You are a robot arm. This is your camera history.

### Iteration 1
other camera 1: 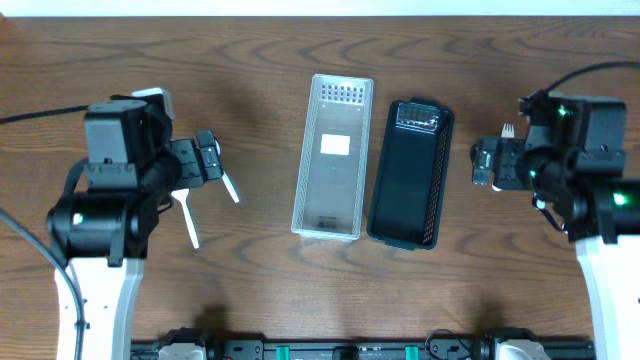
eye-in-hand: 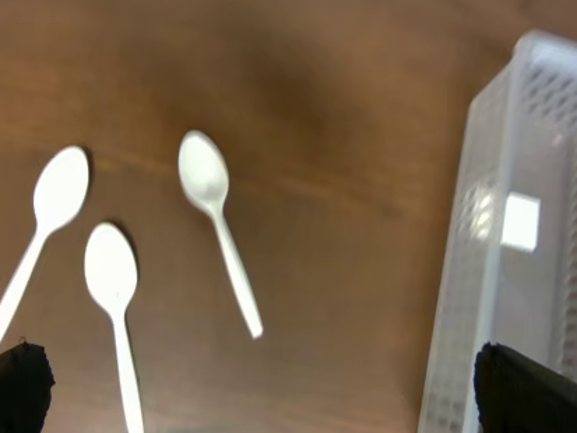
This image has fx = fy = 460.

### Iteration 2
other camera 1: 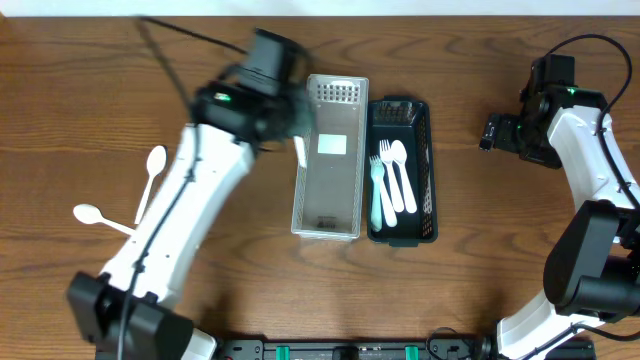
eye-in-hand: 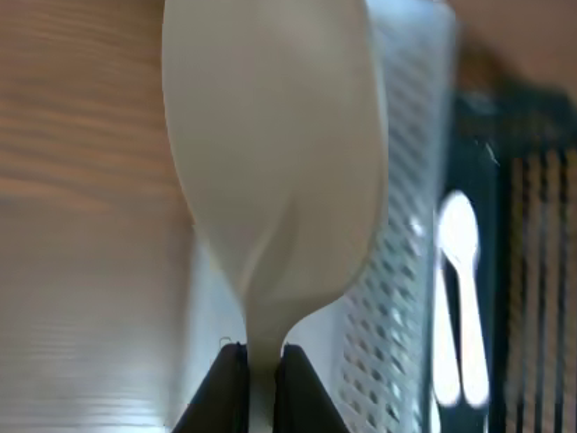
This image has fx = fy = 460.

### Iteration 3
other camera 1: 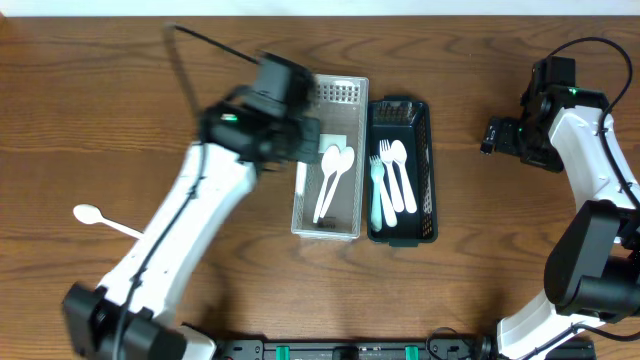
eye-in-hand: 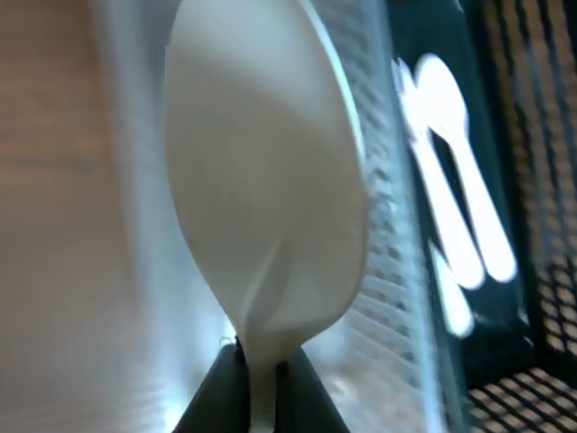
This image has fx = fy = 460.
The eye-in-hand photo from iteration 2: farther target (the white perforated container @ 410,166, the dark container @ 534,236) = dark container
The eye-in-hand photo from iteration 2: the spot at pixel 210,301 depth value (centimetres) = 30.8
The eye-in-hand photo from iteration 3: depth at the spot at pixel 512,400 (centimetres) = 30.8
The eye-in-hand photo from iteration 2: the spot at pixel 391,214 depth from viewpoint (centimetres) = 28.9
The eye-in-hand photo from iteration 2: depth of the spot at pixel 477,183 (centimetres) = 36.3
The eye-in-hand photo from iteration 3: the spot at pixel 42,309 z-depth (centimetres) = 26.4
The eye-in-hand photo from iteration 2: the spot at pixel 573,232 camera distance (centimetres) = 31.8
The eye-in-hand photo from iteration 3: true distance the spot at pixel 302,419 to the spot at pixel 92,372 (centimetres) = 25.4
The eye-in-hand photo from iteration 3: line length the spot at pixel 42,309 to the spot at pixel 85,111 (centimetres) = 12.3
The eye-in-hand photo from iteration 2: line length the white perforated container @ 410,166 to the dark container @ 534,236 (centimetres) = 13.3
